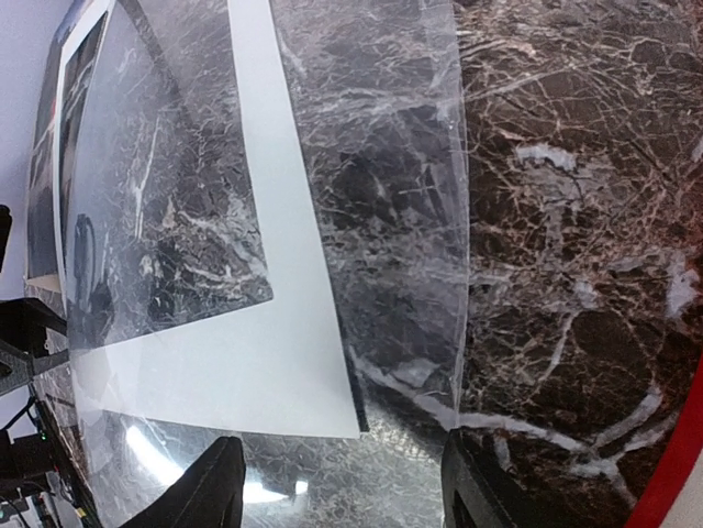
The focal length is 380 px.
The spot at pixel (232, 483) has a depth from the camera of 8.3 cm.
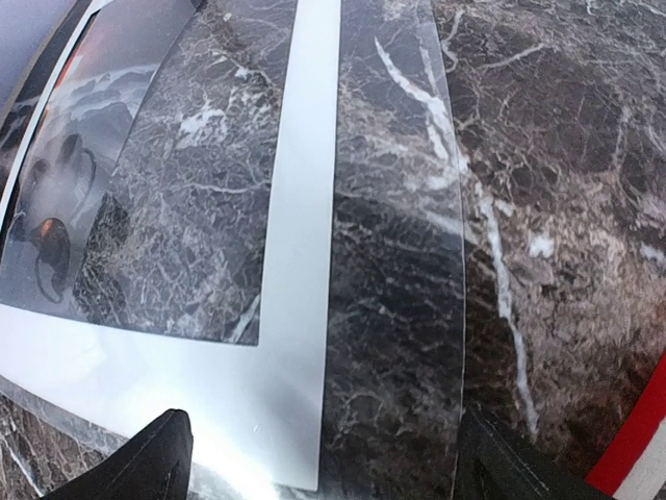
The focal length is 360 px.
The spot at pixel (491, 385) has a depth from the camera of 9.7 cm.
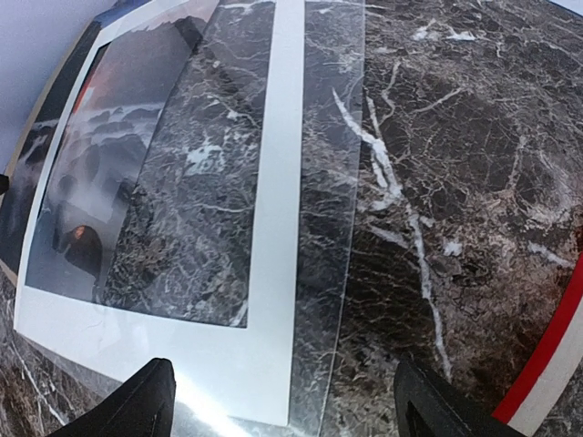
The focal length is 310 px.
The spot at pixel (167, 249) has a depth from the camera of 18.7 cm.
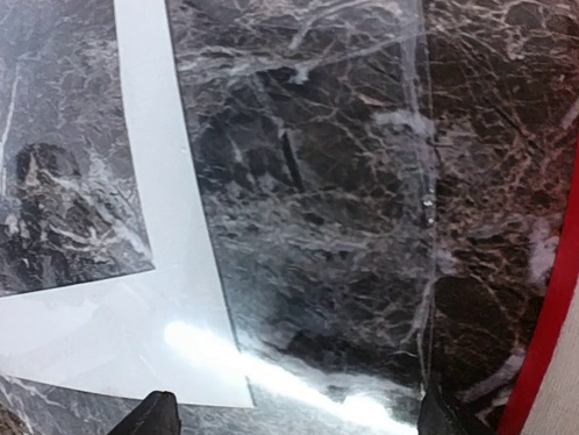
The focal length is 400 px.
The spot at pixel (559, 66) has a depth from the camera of 7.5 cm.
